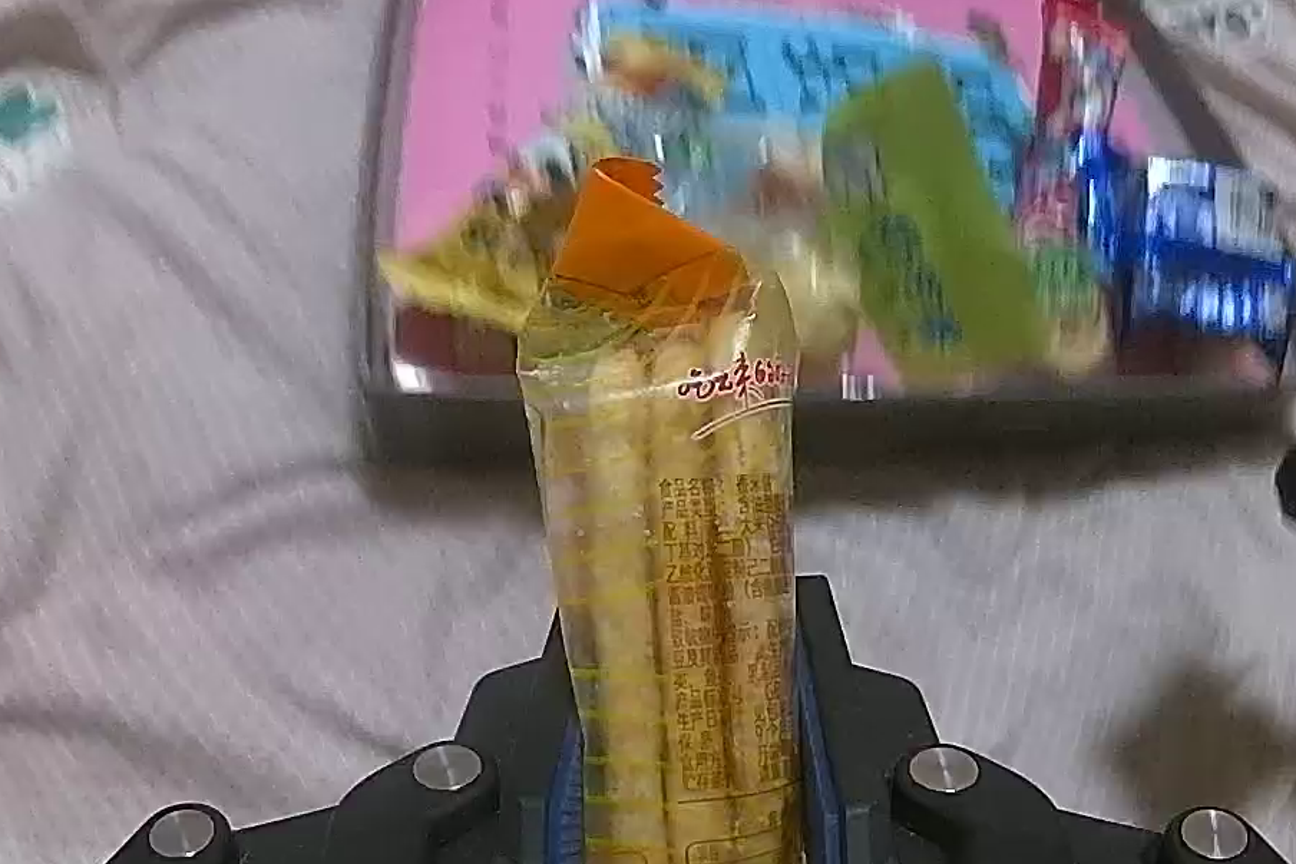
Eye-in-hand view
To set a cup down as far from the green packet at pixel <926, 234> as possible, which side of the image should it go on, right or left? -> Left.
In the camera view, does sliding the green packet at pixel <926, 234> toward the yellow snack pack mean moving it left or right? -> Left.
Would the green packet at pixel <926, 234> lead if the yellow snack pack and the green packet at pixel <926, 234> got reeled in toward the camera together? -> No.
